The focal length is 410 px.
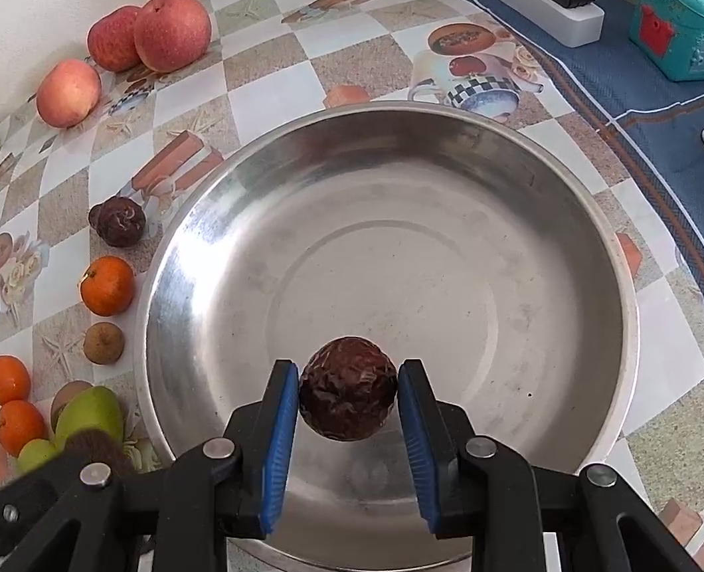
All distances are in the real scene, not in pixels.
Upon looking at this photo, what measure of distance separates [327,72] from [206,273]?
0.547ft

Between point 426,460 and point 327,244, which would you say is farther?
point 327,244

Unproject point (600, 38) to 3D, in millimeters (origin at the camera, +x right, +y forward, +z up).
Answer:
(219, 256, 211)

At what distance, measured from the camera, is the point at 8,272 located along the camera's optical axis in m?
0.26

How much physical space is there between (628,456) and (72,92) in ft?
1.62

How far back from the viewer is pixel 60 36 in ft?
1.13

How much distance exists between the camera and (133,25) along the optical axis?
0.30 metres

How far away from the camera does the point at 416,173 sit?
21.9 centimetres

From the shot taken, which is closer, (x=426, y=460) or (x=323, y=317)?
(x=426, y=460)

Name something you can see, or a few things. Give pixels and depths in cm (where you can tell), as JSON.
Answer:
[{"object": "steel bowl", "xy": [572, 208], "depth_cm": 17.1}, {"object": "teal box", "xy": [685, 20]}]

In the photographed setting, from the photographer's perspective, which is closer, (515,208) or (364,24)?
(515,208)

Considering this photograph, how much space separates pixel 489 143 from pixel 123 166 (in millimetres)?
257

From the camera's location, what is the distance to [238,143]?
0.25m

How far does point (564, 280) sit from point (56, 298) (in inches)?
12.68

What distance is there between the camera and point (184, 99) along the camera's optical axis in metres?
0.28

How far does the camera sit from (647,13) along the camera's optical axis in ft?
0.69

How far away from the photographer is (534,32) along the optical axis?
10.54 inches

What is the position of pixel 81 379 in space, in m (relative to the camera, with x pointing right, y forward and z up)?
(-0.169, 0.210, -0.060)
